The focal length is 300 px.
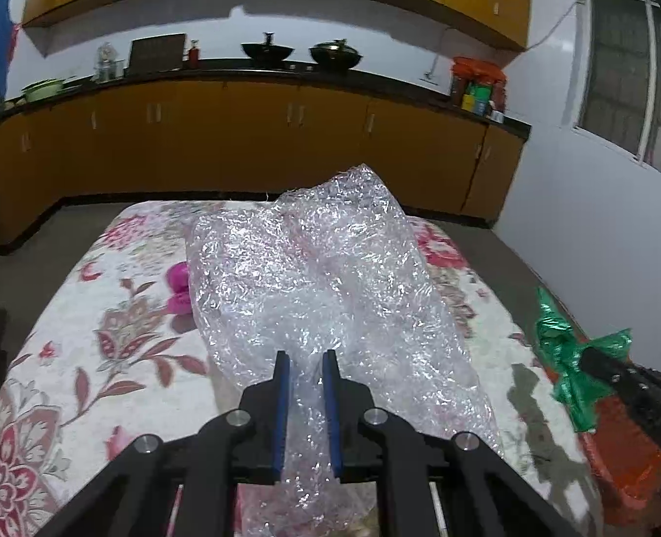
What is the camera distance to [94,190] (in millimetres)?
1379

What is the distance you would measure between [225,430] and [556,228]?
202.0 centimetres

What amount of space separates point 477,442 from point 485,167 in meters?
2.085

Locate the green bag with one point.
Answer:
[572,354]

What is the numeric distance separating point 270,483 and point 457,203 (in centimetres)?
209.1

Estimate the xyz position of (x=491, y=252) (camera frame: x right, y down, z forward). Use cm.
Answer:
(103.5, -11.4, 172.9)

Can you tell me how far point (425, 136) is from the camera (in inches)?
62.42

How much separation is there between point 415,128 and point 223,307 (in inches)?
68.10

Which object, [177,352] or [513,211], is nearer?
[177,352]

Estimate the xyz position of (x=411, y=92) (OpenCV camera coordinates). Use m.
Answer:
(0.623, -1.308, 1.896)

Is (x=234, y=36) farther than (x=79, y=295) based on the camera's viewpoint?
Yes

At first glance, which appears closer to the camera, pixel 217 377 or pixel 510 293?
pixel 217 377

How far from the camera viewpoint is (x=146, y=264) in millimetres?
302

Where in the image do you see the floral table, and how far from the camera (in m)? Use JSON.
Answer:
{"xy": [88, 320], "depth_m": 0.216}

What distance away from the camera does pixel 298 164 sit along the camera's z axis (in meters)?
1.587

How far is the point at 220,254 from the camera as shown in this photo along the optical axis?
0.507 feet

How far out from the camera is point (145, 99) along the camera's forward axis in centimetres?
118.1

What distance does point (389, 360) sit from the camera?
12.3cm

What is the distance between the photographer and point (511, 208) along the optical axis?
1858 millimetres
